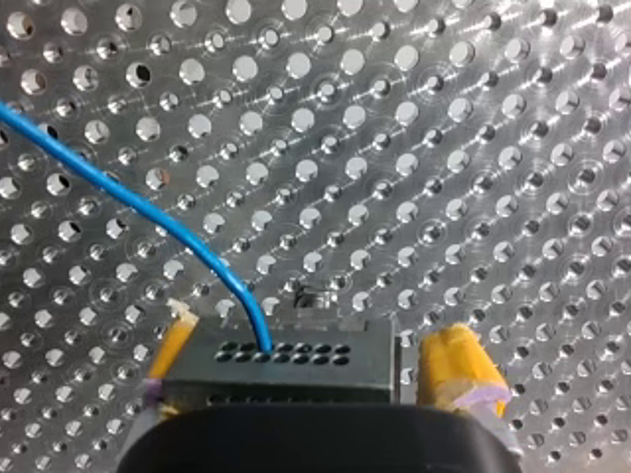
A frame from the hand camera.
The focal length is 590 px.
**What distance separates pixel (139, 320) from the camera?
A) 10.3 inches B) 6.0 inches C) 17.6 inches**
A

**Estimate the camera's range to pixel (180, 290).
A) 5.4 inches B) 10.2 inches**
B

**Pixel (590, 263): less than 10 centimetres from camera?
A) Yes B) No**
B

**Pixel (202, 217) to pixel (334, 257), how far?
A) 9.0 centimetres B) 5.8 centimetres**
B

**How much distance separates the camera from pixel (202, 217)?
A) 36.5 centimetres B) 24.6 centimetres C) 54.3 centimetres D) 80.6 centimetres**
B

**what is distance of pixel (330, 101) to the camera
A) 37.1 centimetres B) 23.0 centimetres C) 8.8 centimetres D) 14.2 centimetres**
B

